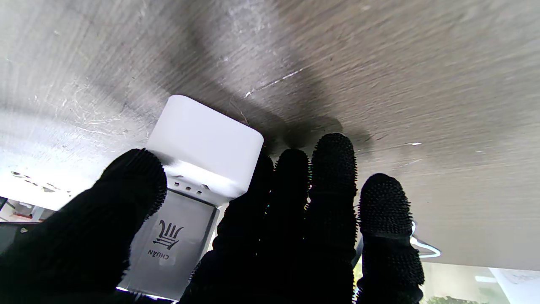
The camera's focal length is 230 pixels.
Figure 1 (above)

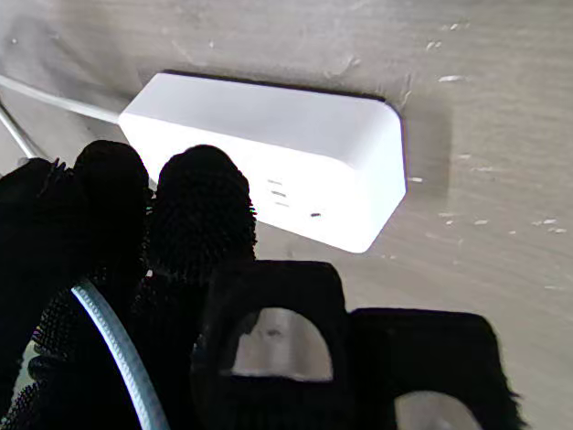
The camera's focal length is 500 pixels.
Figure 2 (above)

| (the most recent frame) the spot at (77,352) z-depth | 3.4 in. |
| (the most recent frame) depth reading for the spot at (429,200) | 7.8 in. |
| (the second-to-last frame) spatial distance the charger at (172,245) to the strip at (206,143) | 2.0 in. |
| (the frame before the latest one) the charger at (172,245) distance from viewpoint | 4.2 in. |
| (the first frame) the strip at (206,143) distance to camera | 3.5 in. |
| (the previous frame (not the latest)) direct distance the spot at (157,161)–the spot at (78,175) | 11.0 in. |
